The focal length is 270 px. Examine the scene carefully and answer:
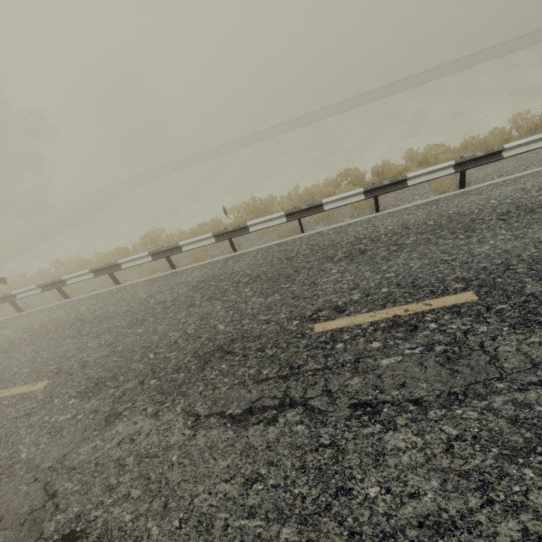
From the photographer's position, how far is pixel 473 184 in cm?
682

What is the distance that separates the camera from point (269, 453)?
288 centimetres

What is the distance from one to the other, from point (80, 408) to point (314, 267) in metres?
4.71

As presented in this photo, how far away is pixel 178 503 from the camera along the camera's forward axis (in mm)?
2777

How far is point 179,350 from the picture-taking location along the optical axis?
470cm

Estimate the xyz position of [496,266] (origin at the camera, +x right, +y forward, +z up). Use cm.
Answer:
(333, 400, 7)

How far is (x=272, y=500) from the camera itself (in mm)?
2551

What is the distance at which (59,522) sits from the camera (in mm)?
2996

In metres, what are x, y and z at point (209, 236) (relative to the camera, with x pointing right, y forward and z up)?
(-1.64, 7.26, 0.92)

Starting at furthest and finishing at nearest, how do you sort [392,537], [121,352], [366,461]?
[121,352] → [366,461] → [392,537]

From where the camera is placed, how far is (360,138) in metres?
18.8

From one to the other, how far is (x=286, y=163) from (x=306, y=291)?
1684 cm

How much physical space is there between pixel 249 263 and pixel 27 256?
22.1m

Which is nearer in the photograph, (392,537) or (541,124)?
(392,537)

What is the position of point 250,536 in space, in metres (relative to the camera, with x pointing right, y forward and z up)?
(-0.18, 2.39, -2.34)

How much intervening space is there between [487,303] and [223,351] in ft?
12.3

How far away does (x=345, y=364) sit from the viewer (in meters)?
3.45

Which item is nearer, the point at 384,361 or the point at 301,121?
the point at 384,361

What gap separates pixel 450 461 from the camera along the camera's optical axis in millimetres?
2363

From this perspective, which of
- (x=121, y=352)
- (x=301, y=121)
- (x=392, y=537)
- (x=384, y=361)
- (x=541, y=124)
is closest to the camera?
(x=392, y=537)

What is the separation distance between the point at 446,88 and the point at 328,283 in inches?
1224

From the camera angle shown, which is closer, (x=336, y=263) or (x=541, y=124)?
(x=336, y=263)
